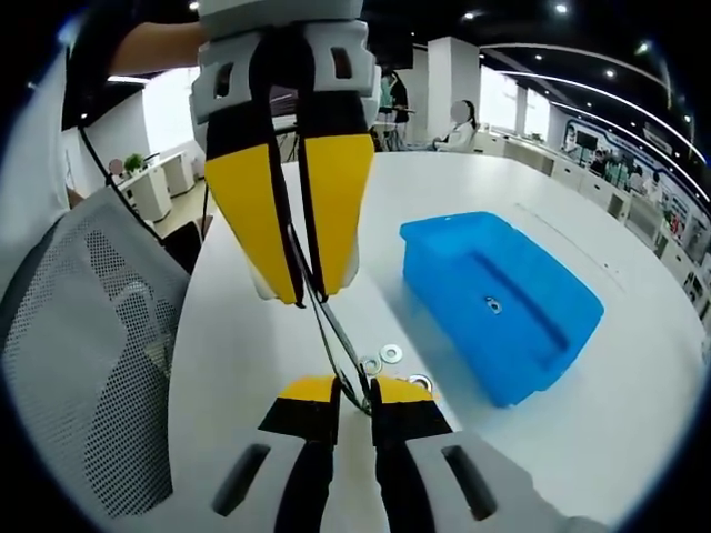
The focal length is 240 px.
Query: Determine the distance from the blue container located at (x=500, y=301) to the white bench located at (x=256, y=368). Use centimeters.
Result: Approximately 21.6 cm.
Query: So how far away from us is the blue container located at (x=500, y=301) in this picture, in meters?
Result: Approximately 0.190 m.
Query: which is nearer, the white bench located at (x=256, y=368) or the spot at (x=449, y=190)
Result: The white bench located at (x=256, y=368).
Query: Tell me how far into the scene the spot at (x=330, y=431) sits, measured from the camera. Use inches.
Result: Approximately 2.4 in.
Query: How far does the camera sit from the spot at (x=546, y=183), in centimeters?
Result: Approximately 58.2 cm.
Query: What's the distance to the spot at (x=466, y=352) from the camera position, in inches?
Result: Approximately 5.9 in.
